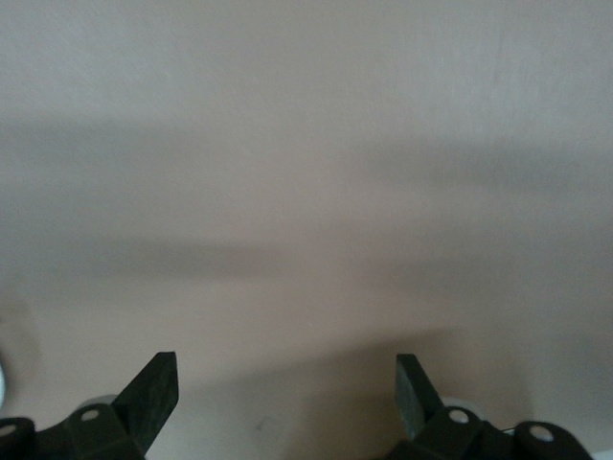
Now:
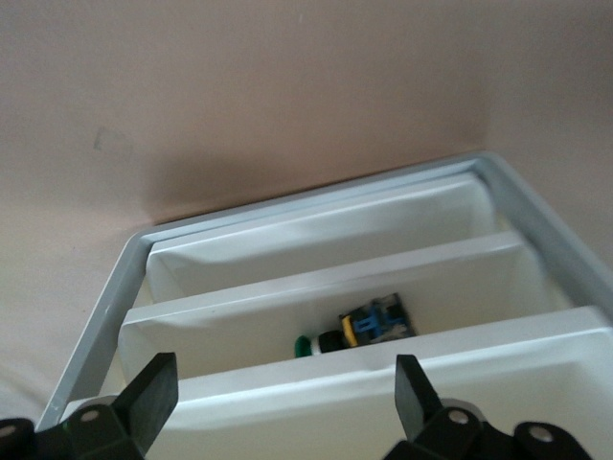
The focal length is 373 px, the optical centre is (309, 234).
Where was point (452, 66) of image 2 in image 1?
[501, 377]
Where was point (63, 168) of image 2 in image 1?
[230, 441]
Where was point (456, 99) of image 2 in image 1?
[505, 393]
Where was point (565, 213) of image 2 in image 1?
out of view
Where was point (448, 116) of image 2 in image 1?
[501, 403]
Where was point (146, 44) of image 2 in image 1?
[309, 372]
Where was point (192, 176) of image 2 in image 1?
[320, 444]
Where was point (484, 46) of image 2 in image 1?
[519, 366]
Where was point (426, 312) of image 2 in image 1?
out of view
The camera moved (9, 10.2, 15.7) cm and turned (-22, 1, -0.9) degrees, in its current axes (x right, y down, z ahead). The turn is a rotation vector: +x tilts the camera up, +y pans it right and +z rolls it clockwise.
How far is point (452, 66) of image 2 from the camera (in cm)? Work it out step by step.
Match in image 1: (501, 377)
Lens distortion: small
Without the rotation = (501, 377) rotated by (22, -1, 0.9) degrees = (479, 229)
Disparity in y = 229 - 66 = 163 px
Pixels from centre = 229 - 234 = -5 px
Depth = (focal length * move down - pixels from centre * move ahead) / disparity = (373 * 10.2 - (-5) * 15.7) / 163 = (3804.6 - (-78.5)) / 163 = 3883.1 / 163 = 23.8 cm
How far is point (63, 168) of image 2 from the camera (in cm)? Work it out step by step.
Match in image 1: (230, 441)
Lens distortion: small
Without the rotation = (230, 441) rotated by (22, -1, 0.9) degrees = (231, 279)
Disparity in x = 231 - 63 = 168 px
Pixels from centre = 231 - 309 = -78 px
Depth = (focal length * move right - pixels from centre * move ahead) / disparity = (373 * 9 - (-78) * 15.7) / 168 = (3357 - (-1224.6)) / 168 = 4581.6 / 168 = 27.3 cm
